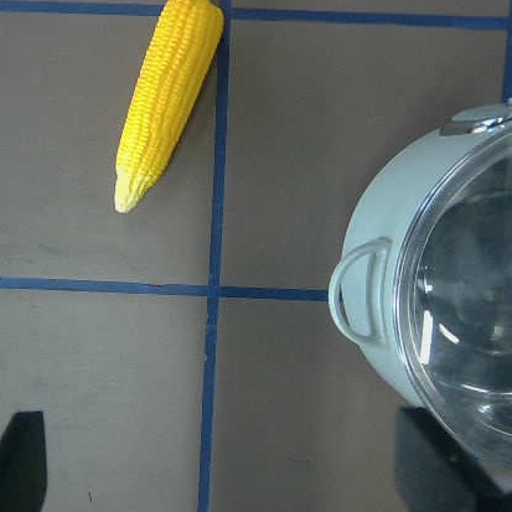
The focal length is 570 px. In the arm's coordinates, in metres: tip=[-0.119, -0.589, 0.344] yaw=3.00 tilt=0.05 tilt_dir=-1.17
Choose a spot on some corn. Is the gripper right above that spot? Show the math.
Corn: at (182, 47)
Where the gripper would land: (194, 256)
Offset right in the picture ≈ -0.010 m
Offset up in the picture ≈ 0.168 m
Picture right, in the arm's axes = (cos(yaw), sin(yaw)) = (cos(3.00), sin(3.00)) = (-0.990, 0.141)
Picture up, in the arm's axes = (-sin(yaw), cos(yaw)) = (-0.141, -0.990)
Move = offset right × picture right + offset up × picture up = -0.010 × (-0.990, 0.141) + 0.168 × (-0.141, -0.990) = (-0.014, -0.168) m
Target = tip + move = (-0.119, -0.589) + (-0.014, -0.168) = (-0.133, -0.757) m
Length of the move = √((-0.014)² + (-0.168)²) = 0.169 m
Lined up (within 0.02 m)? 0.169 ≥ 0.02, so no
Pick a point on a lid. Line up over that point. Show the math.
Lid: at (480, 279)
Where the gripper would land: (194, 256)
Offset right in the picture ≈ 0.215 m
Offset up in the picture ≈ -0.010 m
Picture right, in the arm's axes = (cos(yaw), sin(yaw)) = (cos(3.00), sin(3.00)) = (-0.990, 0.141)
Picture up, in the arm's axes = (-sin(yaw), cos(yaw)) = (-0.141, -0.990)
Move = offset right × picture right + offset up × picture up = 0.215 × (-0.990, 0.141) + (-0.010) × (-0.141, -0.990) = (-0.211, 0.040) m
Target = tip + move = (-0.119, -0.589) + (-0.211, 0.040) = (-0.330, -0.549) m
Length of the move = √((-0.211)² + 0.040²) = 0.215 m
Lined up already (within 0.02 m)? 0.215 ≥ 0.02, so no
